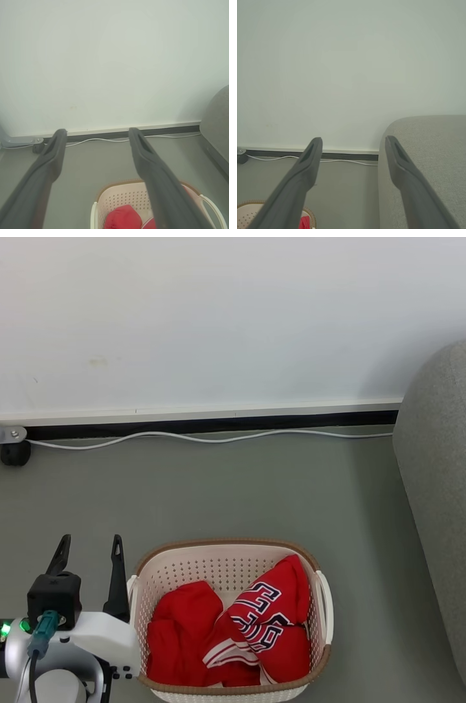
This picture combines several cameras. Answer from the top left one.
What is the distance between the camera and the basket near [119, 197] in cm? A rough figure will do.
49
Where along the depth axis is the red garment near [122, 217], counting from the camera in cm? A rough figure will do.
45
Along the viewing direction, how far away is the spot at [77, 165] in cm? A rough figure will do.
71
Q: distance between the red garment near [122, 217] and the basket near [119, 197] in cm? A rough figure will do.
6
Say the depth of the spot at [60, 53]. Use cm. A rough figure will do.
61
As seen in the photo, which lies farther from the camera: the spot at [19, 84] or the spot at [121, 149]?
spot at [121, 149]
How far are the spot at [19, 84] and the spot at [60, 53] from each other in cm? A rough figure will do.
23
